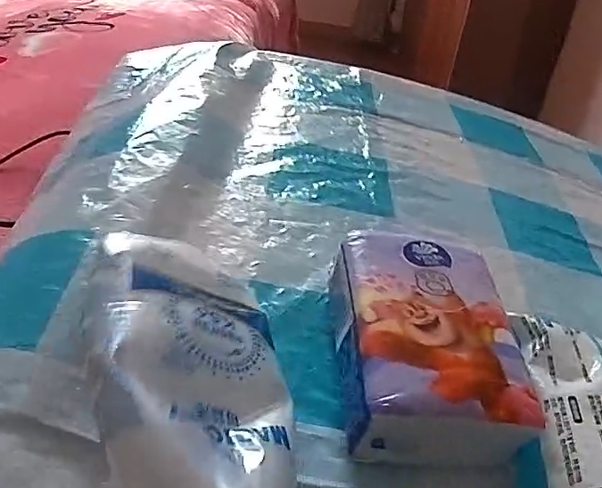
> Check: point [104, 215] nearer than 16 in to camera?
yep
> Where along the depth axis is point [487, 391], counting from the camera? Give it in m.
About 0.135 m from the camera.
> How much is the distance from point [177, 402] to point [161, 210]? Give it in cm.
Around 11.0 cm, point to point.
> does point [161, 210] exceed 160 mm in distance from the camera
yep
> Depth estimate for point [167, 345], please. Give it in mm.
The depth is 115 mm.
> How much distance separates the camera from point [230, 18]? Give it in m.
I'd say 0.872 m.
